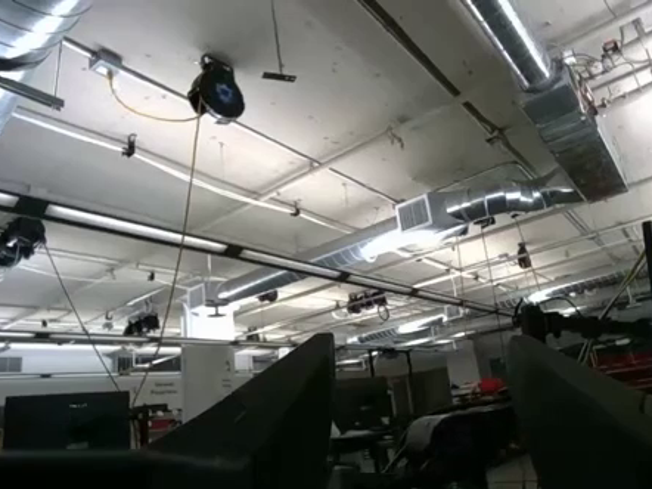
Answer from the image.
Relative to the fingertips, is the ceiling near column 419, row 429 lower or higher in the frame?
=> Lower.
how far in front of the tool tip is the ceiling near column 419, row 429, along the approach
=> ~26.1 cm.
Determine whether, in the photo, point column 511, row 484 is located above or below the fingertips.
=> Below.
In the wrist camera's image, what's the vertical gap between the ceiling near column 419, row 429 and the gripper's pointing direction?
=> Down 22.7 cm.
